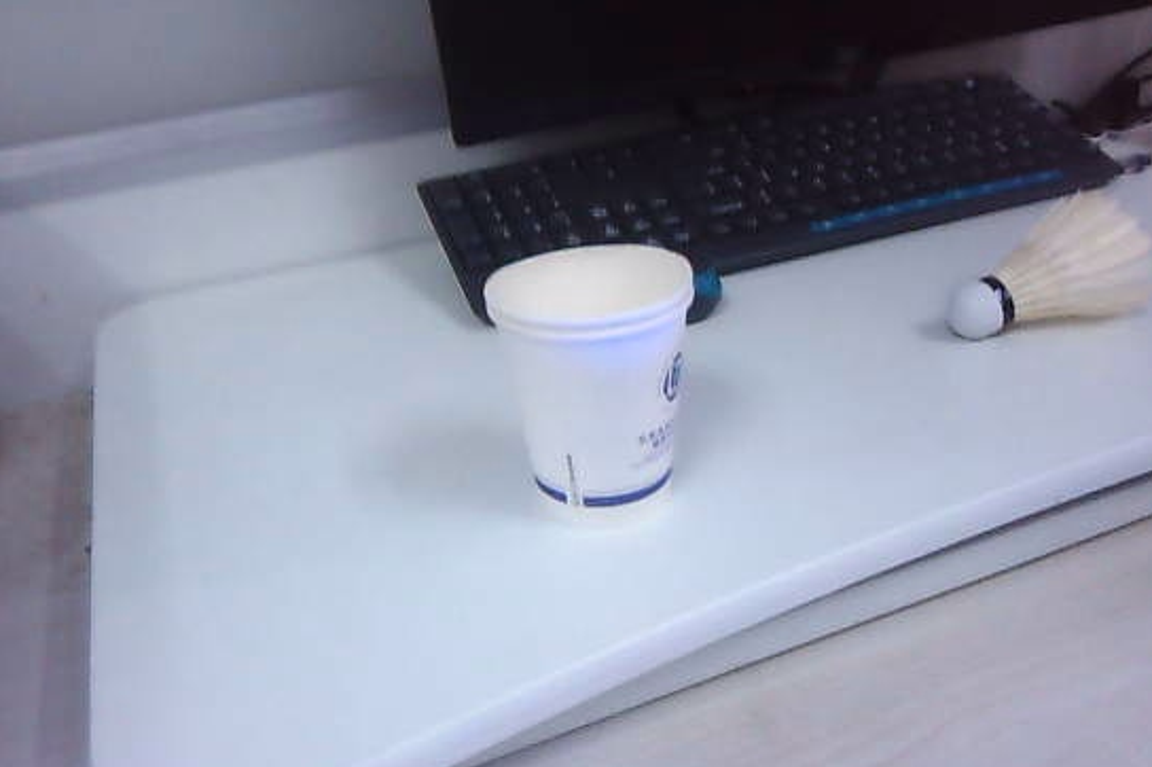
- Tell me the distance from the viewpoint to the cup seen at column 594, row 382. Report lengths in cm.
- 32.5 cm or so.
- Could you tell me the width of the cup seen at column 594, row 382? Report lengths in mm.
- Looks like 61 mm.
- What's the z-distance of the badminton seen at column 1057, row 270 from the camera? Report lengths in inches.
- Its depth is about 18.0 in.
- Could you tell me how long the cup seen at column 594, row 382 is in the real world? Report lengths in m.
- Maybe 0.096 m.
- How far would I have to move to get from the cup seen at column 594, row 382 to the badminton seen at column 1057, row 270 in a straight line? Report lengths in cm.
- I'd say 26.9 cm.
